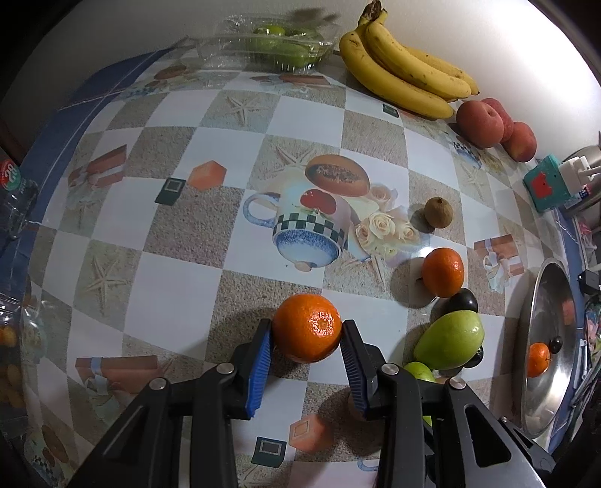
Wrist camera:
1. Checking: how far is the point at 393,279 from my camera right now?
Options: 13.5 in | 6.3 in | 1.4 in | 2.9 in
6.3 in
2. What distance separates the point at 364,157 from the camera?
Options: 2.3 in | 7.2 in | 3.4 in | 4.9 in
7.2 in
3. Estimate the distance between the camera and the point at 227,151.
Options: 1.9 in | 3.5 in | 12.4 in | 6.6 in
6.6 in
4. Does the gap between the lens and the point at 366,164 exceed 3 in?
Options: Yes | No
Yes
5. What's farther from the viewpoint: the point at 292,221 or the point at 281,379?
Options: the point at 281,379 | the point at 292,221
the point at 292,221
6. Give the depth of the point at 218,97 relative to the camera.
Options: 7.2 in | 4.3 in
7.2 in
